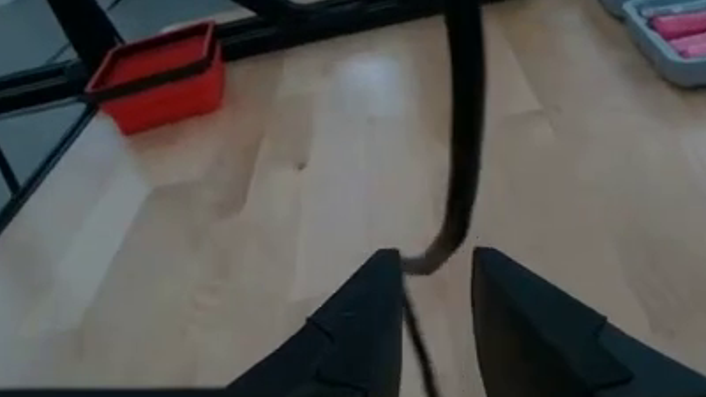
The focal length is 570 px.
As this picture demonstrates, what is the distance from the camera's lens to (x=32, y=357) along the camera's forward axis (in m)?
0.329

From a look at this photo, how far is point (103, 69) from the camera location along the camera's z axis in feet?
1.776

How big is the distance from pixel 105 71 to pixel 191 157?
157 millimetres

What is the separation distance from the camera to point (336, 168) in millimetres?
401

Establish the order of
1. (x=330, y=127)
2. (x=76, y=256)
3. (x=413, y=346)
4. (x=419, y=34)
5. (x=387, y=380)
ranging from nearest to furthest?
(x=387, y=380) < (x=413, y=346) < (x=76, y=256) < (x=330, y=127) < (x=419, y=34)

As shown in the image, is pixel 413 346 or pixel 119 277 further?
pixel 119 277

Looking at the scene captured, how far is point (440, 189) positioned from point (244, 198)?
13.7 centimetres

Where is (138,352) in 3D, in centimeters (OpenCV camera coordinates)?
(-11.2, 8.1, 31.0)

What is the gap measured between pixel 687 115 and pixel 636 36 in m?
0.103

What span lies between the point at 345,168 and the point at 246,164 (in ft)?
0.277

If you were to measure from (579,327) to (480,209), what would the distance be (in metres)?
0.260

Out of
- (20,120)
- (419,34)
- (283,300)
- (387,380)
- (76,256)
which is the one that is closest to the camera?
(387,380)

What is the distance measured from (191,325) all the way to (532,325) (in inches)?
10.64

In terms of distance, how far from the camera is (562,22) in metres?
0.495

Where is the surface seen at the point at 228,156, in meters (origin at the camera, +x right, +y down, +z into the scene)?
(-0.097, -0.033, 0.454)

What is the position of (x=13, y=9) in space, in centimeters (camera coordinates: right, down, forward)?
(-257.4, -143.5, 439.8)

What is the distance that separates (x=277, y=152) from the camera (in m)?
0.439

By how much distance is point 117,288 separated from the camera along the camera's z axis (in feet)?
1.173

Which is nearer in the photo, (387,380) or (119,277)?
(387,380)

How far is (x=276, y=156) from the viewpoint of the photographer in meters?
0.435

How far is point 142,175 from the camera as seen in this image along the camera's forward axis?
466 millimetres

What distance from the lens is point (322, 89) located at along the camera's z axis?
507mm

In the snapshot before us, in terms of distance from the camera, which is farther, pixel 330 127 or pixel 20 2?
pixel 20 2
